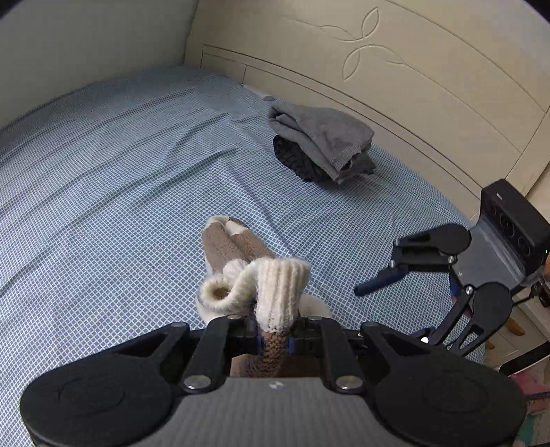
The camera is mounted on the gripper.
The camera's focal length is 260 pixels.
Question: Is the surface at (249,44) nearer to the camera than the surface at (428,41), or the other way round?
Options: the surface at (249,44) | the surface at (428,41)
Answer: the surface at (428,41)

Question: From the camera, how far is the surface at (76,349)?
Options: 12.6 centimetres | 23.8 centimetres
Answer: 23.8 centimetres

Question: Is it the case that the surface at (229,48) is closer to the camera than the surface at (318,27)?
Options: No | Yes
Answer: No

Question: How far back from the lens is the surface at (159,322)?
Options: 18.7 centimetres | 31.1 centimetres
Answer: 31.1 centimetres

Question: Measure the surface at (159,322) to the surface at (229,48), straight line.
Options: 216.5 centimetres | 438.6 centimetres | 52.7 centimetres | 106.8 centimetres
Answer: 106.8 centimetres

